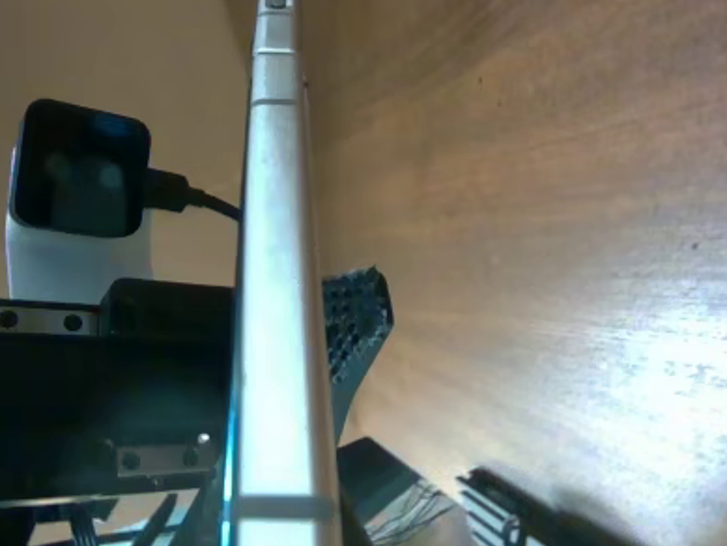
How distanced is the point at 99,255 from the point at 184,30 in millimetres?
694

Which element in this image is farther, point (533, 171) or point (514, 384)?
point (514, 384)

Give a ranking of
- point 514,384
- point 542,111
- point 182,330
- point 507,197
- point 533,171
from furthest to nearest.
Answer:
1. point 514,384
2. point 507,197
3. point 533,171
4. point 542,111
5. point 182,330

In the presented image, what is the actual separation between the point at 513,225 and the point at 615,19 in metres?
0.139

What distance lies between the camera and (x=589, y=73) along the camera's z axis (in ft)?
0.958

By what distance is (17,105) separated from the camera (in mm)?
729

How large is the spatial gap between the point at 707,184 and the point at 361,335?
17.3 cm

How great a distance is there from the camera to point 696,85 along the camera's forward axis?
24.8cm

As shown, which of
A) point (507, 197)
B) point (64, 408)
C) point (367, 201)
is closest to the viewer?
point (64, 408)

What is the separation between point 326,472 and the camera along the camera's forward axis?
67 mm

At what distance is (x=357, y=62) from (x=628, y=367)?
315 mm

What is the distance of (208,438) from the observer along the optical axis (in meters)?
0.196

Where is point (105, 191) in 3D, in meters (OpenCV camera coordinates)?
(-0.091, -0.029, 0.204)

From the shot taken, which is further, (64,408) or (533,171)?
(533,171)

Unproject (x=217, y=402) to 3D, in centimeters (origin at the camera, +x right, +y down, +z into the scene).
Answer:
(-5.0, 4.4, 20.2)

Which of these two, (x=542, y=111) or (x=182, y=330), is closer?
(x=182, y=330)

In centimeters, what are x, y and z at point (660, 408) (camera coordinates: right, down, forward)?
(14.6, 6.7, 32.3)

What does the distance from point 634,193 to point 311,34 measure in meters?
0.381

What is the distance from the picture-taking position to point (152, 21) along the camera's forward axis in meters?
0.783

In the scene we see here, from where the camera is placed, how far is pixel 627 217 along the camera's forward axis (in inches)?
11.86

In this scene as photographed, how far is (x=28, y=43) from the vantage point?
2.399 feet

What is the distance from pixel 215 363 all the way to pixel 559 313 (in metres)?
0.232

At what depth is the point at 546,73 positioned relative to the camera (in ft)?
1.037
